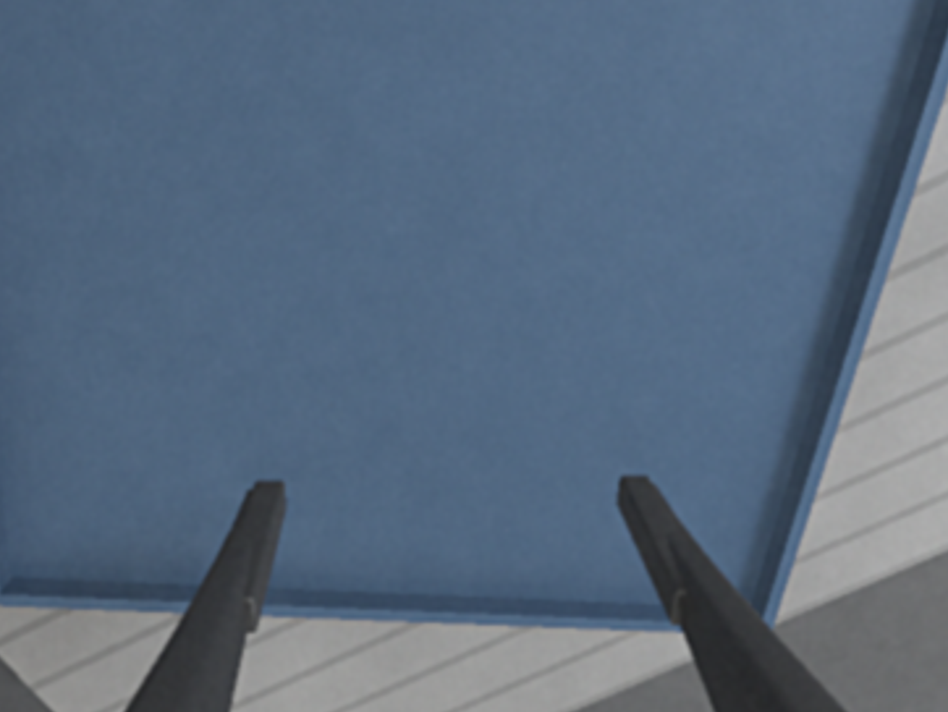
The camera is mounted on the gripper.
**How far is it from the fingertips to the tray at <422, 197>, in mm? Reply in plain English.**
Distance from the fingertips to the tray at <422, 197>: 107 millimetres.

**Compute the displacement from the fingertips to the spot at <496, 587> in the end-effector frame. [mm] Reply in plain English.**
The hand-frame displacement from the fingertips to the spot at <496, 587> is 26 millimetres to the right, 114 millimetres down and 91 millimetres forward.

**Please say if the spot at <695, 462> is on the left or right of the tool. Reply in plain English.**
The lateral correction needed for the spot at <695, 462> is to the right.

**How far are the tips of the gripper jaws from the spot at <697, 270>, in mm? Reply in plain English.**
The Euclidean distance from the gripper fingertips to the spot at <697, 270> is 135 millimetres.

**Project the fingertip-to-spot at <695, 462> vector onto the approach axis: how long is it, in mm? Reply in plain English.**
The gripper's remaining advance to be level with the spot at <695, 462> is 95 millimetres.

